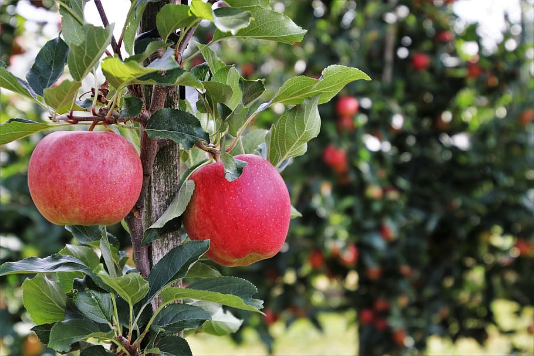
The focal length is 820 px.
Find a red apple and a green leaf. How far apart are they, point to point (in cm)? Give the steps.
Red apple: pixel (85, 178), depth ≈ 56.5 cm
Green leaf: pixel (219, 292), depth ≈ 58.2 cm
Difference in the image plane ≈ 12.3 cm
Depth difference = 58.2 - 56.5 = 1.7 cm
Total distance = sqrt(difference in the image plane^2 + depth difference^2) = sqrt(12.3^2 + 1.7^2) = 12.4 cm
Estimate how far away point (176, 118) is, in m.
0.566
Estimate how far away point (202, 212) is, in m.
0.604
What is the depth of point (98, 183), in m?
0.567
